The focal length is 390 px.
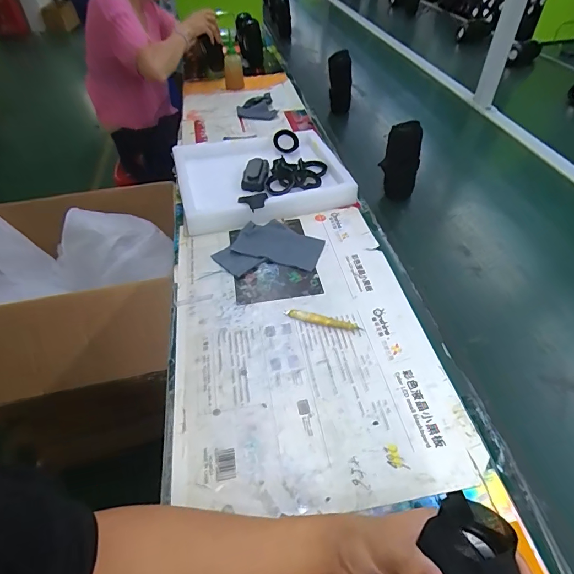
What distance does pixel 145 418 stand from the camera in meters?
1.09

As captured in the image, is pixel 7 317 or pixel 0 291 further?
pixel 0 291

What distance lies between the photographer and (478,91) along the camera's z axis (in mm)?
1203

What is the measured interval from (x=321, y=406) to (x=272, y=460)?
91mm

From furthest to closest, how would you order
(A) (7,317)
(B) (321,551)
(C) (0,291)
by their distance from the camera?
(C) (0,291) → (A) (7,317) → (B) (321,551)

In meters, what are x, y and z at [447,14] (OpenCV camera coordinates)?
(0.900, -1.530, 2.164)

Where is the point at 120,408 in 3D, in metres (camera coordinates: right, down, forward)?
(-0.458, 0.335, 1.065)

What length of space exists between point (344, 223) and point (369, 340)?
28.7 cm

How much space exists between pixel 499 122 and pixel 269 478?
1.26 meters

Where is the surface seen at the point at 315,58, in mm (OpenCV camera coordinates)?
(131, -1055, 1785)

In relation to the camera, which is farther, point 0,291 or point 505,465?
point 0,291

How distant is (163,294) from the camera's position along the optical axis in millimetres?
725

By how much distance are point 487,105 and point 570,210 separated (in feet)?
1.80

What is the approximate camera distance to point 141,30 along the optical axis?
1081mm

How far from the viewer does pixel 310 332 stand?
1.921ft

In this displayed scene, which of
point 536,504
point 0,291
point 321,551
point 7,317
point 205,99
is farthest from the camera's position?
point 205,99

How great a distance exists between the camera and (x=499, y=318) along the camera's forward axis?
0.61 metres

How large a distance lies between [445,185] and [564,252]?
1.491 ft

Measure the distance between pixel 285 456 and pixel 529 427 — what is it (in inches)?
13.32

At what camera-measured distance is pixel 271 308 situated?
0.62 metres

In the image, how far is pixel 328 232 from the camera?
0.75 metres

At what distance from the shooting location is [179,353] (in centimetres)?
56.4

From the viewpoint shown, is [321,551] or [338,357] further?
[338,357]
